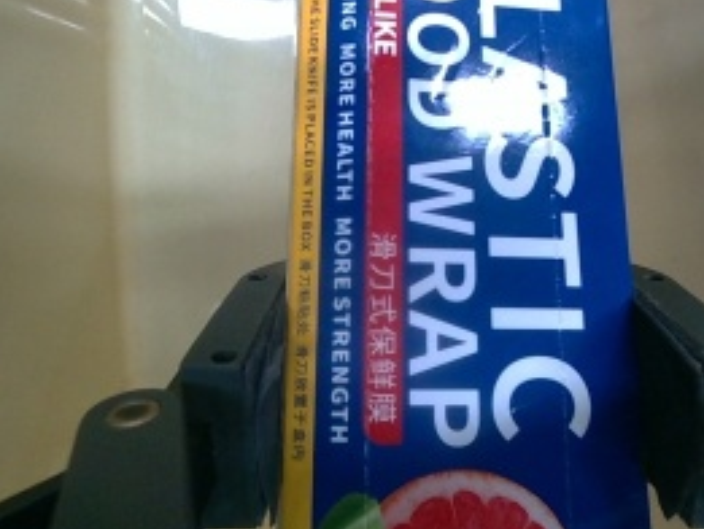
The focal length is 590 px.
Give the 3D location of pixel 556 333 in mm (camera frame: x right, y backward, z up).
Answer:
(30, -84, -10)

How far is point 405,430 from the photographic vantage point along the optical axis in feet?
0.268

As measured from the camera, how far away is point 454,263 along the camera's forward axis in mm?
85

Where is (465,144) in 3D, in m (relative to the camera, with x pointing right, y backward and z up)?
(0.017, -0.088, 0.018)

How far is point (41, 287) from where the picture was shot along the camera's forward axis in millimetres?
163

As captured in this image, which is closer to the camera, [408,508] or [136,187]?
[408,508]

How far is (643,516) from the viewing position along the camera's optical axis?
3.18 inches

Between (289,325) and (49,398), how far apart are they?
11.6cm

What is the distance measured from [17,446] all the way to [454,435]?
0.121 metres

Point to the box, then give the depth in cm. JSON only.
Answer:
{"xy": [481, 214], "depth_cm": 8.6}

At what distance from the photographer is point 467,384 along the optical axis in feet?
0.272

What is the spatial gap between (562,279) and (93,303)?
16.5 cm

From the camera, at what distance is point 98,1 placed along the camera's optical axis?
0.202 m

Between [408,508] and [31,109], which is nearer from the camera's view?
[408,508]

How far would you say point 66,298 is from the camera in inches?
7.05

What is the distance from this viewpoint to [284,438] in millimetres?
82

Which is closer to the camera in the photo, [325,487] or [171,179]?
[325,487]
